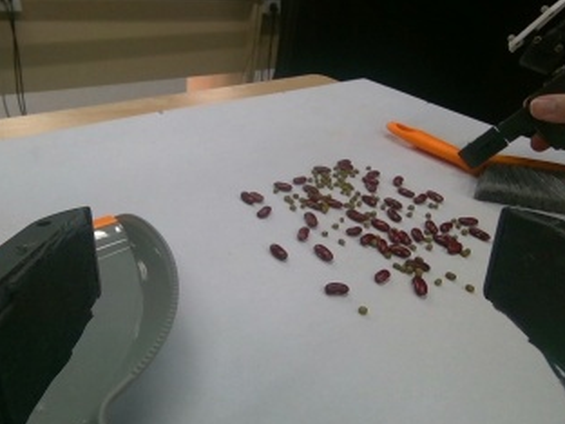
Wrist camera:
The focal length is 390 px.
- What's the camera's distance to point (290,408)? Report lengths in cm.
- 18.1 cm.
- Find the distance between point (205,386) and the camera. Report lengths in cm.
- 18.3 cm.
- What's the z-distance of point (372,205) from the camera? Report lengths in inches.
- 13.5 in.
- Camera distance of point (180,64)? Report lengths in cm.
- 164.4 cm.
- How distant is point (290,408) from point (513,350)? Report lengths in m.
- 0.138 m.
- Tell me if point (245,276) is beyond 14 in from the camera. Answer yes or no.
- No.
